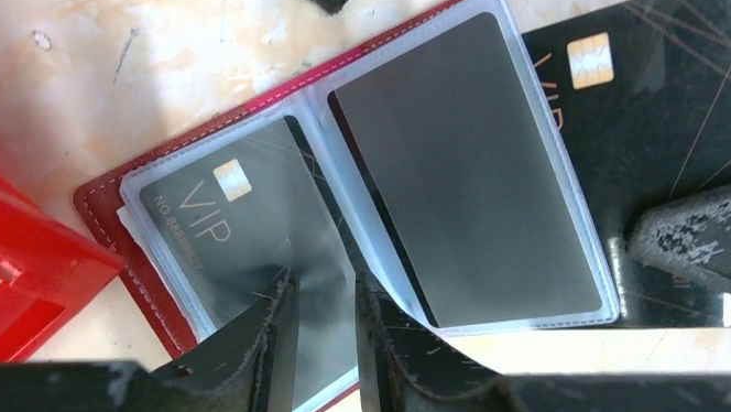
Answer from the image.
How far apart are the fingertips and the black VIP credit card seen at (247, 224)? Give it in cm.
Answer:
That's about 3.0 centimeters.
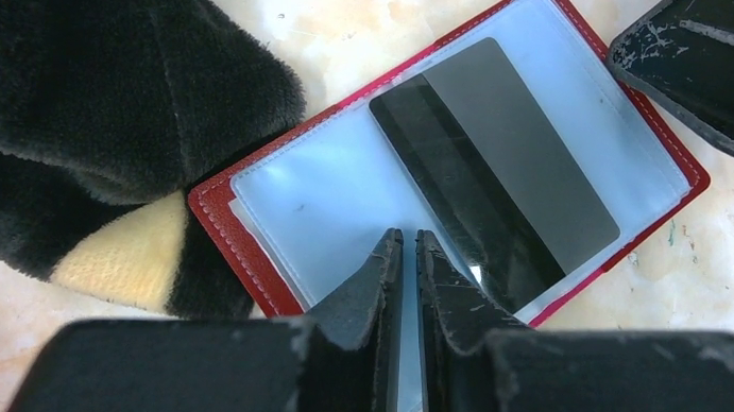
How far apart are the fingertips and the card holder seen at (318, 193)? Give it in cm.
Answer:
That's about 3.4 centimeters.
